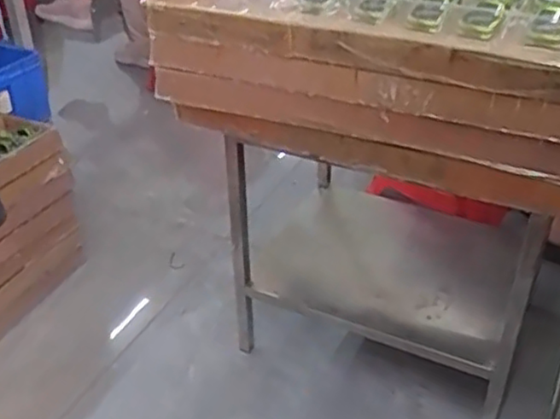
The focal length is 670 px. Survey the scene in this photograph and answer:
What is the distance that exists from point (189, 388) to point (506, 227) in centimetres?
73.6

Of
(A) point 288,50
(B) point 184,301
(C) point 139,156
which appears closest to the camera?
(A) point 288,50

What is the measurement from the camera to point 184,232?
160.9cm

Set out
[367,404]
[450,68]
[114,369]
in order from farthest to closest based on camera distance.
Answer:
[114,369] → [367,404] → [450,68]

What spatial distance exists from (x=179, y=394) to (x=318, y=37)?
0.732m

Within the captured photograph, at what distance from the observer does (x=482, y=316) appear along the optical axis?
1368mm

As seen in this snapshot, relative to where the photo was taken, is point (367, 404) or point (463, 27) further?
point (367, 404)

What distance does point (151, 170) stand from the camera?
188.3 centimetres

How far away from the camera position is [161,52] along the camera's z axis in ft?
3.160

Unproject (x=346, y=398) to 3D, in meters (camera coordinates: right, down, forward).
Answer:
(0.120, 0.341, 1.208)

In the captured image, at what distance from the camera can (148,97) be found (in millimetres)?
2336

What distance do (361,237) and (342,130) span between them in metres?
0.565

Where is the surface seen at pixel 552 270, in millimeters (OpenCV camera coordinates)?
(611, 138, 1499)

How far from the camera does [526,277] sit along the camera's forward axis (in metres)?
1.376

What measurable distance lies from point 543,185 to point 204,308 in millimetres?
819

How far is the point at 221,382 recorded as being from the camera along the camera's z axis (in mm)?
1253

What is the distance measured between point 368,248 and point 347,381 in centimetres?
29.5

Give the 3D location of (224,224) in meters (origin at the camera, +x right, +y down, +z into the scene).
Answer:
(-0.140, 0.038, 1.668)

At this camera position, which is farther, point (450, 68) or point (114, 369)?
point (114, 369)

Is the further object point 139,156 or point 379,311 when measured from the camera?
point 139,156

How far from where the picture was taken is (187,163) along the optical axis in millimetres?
1904

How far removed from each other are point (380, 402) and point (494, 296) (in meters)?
0.340

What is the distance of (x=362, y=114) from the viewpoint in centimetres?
87.1
